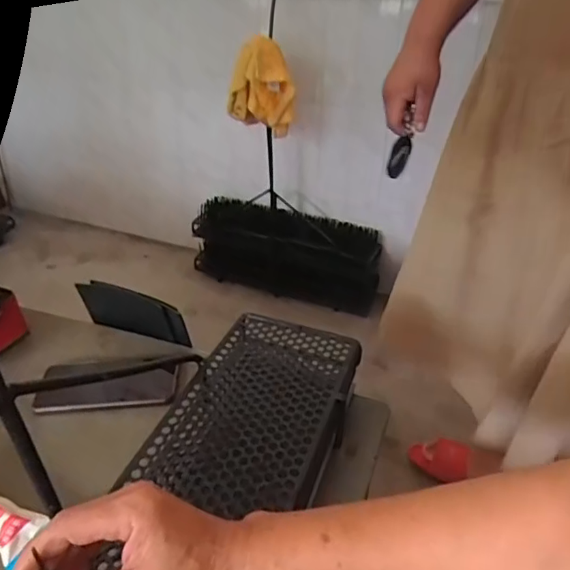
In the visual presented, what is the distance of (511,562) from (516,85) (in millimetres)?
515

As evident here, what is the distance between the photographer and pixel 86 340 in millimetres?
718

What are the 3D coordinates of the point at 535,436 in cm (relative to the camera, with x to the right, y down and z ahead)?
(32.3, 19.6, 67.5)

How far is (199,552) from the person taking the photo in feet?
0.983

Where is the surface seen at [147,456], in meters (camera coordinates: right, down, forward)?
(-0.147, 0.183, 0.558)

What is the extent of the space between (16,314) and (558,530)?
67.0 centimetres

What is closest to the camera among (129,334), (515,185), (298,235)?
(515,185)

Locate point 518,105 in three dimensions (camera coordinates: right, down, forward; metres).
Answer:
(0.295, -0.227, 0.659)

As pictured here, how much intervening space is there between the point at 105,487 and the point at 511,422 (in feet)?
1.765

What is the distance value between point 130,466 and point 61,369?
0.180 metres

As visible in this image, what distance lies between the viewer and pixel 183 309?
167.6 centimetres

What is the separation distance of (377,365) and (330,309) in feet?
1.163

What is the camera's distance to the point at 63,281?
181.0 centimetres

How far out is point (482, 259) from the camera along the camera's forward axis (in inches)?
28.13

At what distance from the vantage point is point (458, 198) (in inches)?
28.85

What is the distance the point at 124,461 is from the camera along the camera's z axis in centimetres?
54.8

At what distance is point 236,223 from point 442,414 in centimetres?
87.7

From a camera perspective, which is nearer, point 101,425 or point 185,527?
point 185,527

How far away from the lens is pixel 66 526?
0.947ft

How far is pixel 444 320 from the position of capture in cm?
81.2

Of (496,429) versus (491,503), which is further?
(496,429)

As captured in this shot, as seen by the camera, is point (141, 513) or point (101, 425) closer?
point (141, 513)

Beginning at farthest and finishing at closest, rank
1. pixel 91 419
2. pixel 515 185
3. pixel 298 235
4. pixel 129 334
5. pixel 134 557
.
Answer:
1. pixel 298 235
2. pixel 129 334
3. pixel 515 185
4. pixel 91 419
5. pixel 134 557
